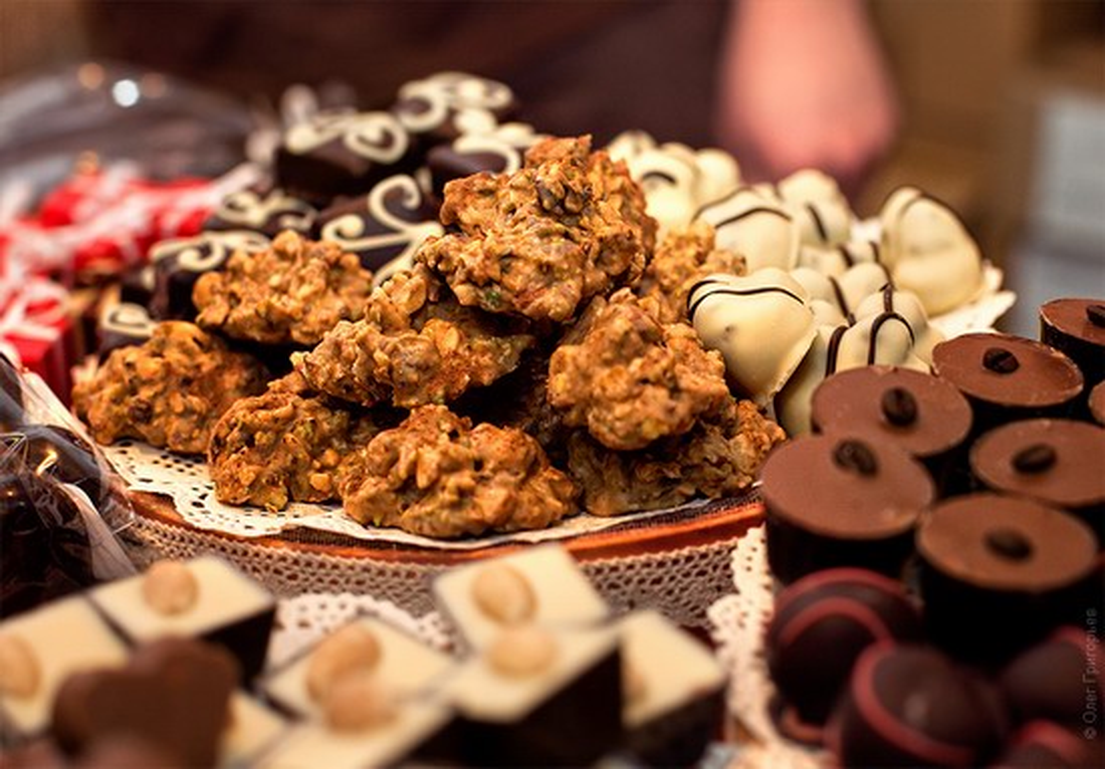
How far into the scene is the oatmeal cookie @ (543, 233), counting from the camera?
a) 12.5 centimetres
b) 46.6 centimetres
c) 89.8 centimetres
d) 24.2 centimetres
b) 46.6 centimetres
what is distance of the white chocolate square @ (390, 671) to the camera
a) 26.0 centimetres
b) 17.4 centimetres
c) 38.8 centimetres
c) 38.8 centimetres
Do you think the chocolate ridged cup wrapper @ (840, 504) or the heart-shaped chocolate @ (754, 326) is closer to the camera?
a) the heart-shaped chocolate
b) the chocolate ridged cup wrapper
b) the chocolate ridged cup wrapper
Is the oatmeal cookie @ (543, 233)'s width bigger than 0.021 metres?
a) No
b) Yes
b) Yes
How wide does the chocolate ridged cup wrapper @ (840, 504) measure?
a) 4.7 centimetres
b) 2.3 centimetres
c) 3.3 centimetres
c) 3.3 centimetres
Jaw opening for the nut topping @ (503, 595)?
1.3 centimetres.
